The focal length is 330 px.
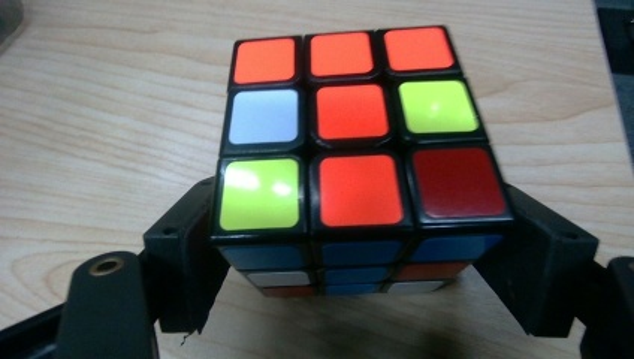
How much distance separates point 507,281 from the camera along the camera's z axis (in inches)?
2.87

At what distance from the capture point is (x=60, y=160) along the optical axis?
0.140 m

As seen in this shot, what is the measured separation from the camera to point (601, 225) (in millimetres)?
113

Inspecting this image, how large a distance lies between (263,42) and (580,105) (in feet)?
0.465

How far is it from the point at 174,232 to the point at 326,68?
45mm

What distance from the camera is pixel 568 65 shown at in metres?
0.151

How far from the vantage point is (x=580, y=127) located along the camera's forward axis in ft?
0.437

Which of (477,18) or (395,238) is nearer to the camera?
(395,238)

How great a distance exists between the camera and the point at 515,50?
0.157m

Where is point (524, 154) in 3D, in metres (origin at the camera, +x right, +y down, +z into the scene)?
(0.083, -0.010, 0.129)

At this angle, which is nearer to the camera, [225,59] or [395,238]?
[395,238]

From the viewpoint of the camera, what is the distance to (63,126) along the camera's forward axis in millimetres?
149

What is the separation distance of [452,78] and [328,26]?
0.415 ft

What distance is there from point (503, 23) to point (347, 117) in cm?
15.5

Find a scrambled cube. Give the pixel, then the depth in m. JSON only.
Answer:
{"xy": [359, 141], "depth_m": 0.059}

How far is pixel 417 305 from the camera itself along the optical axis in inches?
4.09

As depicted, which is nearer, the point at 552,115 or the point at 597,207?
the point at 597,207

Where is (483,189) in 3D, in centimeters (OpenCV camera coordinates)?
(2.7, 0.2, 5.3)
